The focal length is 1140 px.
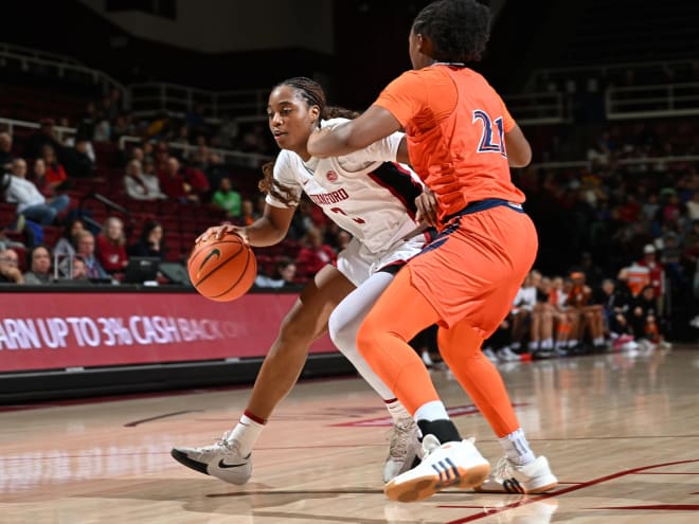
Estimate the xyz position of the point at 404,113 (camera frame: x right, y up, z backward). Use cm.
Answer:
(18, 50, -382)

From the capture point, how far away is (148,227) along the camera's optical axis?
12250 mm

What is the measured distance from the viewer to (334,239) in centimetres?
1652

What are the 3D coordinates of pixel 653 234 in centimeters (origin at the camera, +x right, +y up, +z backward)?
(559, 51, -2086)

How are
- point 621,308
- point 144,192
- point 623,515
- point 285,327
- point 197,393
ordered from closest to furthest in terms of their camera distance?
point 623,515 < point 285,327 < point 197,393 < point 144,192 < point 621,308

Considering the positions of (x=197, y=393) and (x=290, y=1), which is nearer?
(x=197, y=393)

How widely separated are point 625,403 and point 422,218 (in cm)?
473

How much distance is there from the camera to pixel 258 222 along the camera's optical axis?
16.8 ft

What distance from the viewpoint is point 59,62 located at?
2189 centimetres

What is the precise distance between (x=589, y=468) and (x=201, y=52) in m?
21.8

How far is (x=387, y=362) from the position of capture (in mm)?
3771

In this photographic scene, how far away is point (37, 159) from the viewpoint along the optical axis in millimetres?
13414

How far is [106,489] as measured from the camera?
4.87 m

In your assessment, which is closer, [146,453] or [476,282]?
[476,282]

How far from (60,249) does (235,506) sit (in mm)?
7343

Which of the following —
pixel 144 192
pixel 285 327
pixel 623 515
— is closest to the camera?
pixel 623 515

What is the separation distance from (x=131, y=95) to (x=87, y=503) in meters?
20.3

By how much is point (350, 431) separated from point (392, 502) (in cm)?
273

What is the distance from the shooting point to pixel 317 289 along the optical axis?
4.94 metres

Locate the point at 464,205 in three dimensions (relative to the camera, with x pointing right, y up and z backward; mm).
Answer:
(405, 198, -4004)

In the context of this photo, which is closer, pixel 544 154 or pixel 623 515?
pixel 623 515

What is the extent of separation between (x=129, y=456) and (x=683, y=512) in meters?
3.22

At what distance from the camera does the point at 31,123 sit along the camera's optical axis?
16.7 metres
